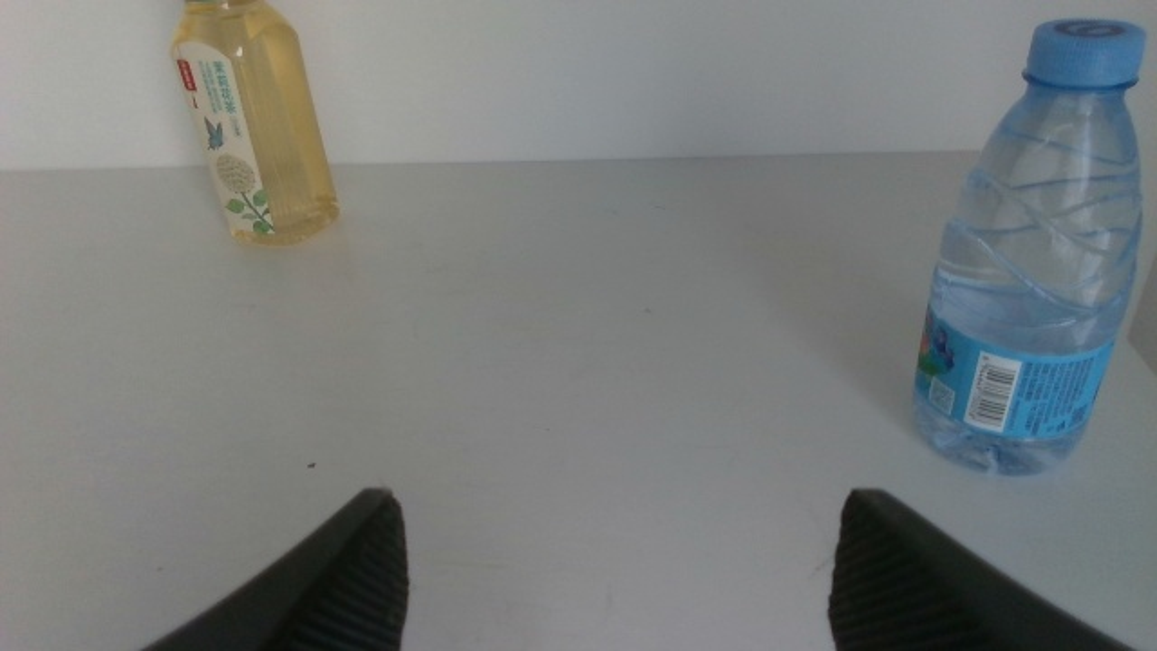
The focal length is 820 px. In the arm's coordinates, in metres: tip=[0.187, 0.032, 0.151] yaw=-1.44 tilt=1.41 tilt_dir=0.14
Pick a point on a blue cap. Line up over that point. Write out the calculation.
Blue cap: pixel (1087, 51)
Spot straight below the gripper: below the picture
Offset right in the picture ~ 0.148 m
Offset up in the picture ~ 0.168 m
Picture right, in the arm's axes = (cos(yaw), sin(yaw)) = (cos(-1.44), sin(-1.44)) = (0.130, -0.991)
Picture up, in the arm's axes = (-sin(yaw), cos(yaw)) = (0.991, 0.130)
Move = offset right * picture right + offset up * picture up = 0.148 * (0.130, -0.991) + 0.168 * (0.991, 0.130) = (0.186, -0.125) m
Target = tip + move = (0.187, 0.032) + (0.186, -0.125) = (0.373, -0.093) m
Distance to move = sqrt(0.186**2 + (-0.125)**2) = 0.224 m
Lined up before moving (within 0.02 m)? 0.224 >= 0.02, so no
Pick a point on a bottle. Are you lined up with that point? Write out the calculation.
Bottle: pixel (235, 38)
Spot straight below the gripper: below the picture
Offset right in the picture ~ -0.200 m
Offset up in the picture ~ 0.393 m
Picture right, in the arm's axes = (cos(yaw), sin(yaw)) = (cos(-1.44), sin(-1.44)) = (0.130, -0.991)
Picture up, in the arm's axes = (-sin(yaw), cos(yaw)) = (0.991, 0.130)
Move = offset right * picture right + offset up * picture up = -0.200 * (0.130, -0.991) + 0.393 * (0.991, 0.130) = (0.363, 0.249) m
Target = tip + move = (0.187, 0.032) + (0.363, 0.249) = (0.550, 0.281) m
Distance to move = sqrt(0.363**2 + 0.249**2) = 0.440 m
Lined up (within 0.02 m)? 0.440 >= 0.02, so no
